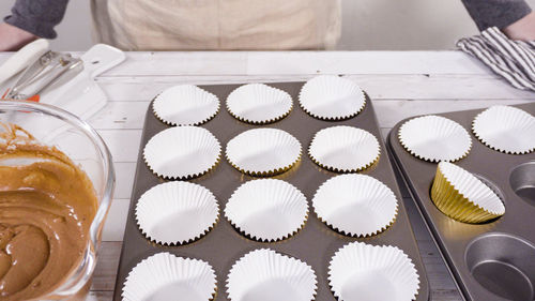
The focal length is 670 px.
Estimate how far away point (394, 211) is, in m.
0.623
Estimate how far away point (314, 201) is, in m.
0.636
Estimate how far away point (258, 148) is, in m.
0.694
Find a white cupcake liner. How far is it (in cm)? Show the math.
Pixel: (355, 205)
Opposite edges: (312, 198), (397, 210)
Span in the image = √((397 - 312)² + (210 - 198)²) = 86 px
Actual span ≈ 8.1 cm
Distance from the camera = focal length · actual span / span in the image = 670 · 8.1 / 86 = 63.1 cm
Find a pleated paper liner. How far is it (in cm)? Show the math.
Pixel: (266, 210)
Opposite edges: (225, 208), (307, 211)
Span in the image = √((307 - 225)² + (211 - 208)²) = 82 px
Actual span ≈ 7.8 cm
Distance from the camera = focal length · actual span / span in the image = 670 · 7.8 / 82 = 63.7 cm
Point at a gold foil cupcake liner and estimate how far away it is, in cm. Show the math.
Pixel: (462, 201)
Opposite edges: (432, 184), (499, 216)
Span in the image = √((499 - 432)² + (216 - 184)²) = 74 px
Actual span ≈ 6.8 cm
Distance from the camera = focal length · actual span / span in the image = 670 · 6.8 / 74 = 61.6 cm
